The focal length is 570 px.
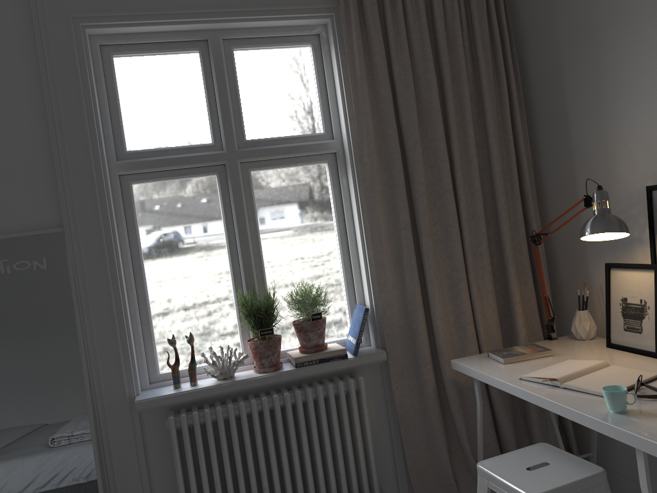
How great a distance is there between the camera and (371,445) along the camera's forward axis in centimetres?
248

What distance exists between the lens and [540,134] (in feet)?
8.83

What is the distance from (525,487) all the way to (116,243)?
1.76 m

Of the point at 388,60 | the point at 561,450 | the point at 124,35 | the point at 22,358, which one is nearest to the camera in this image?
the point at 561,450

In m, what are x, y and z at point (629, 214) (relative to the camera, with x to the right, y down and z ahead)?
(1.18, -0.12, 2.23)

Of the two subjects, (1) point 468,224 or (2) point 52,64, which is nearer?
(2) point 52,64

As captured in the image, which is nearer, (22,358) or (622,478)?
(22,358)

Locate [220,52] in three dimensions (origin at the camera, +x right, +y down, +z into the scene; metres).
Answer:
(-0.48, -0.85, 2.53)

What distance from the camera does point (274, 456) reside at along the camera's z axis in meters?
2.37

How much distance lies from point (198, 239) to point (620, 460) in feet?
6.86

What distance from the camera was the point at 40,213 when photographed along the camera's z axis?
89.8 inches

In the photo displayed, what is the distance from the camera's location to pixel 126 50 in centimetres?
246

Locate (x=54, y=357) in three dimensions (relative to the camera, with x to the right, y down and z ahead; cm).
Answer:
(-108, 45, 224)

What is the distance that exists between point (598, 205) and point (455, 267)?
0.69 meters

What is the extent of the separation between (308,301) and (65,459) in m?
1.15

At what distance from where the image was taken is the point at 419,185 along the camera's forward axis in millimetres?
2516

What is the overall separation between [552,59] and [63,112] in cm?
210

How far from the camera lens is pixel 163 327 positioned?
251 cm

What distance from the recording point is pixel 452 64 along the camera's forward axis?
266 cm

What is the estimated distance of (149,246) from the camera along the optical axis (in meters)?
2.50

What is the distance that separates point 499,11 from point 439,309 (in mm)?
1438

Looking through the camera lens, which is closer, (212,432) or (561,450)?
(561,450)

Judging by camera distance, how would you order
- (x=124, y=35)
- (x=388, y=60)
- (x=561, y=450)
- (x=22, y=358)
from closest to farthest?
(x=561, y=450), (x=22, y=358), (x=124, y=35), (x=388, y=60)
